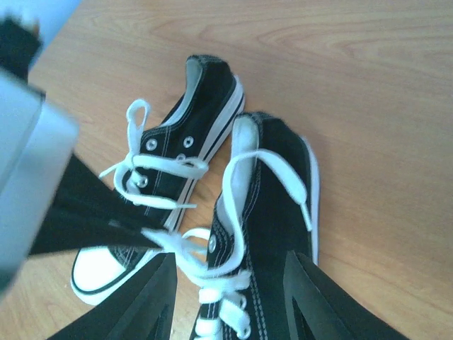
- How much approach distance remains between the fingertips and the metal eyelet at (151, 143)?
- ~6.7 inches
- How much approach distance remains between the fingertips and the shoe at (194, 136)?
- ~6.8 inches
- How much approach distance remains between the fingertips and the white sole at (222, 127)?
- ~7.4 inches
- Would the tool's pointing direction hit within 2 inches of the metal eyelet at (151, 143)? (yes/no)
- No
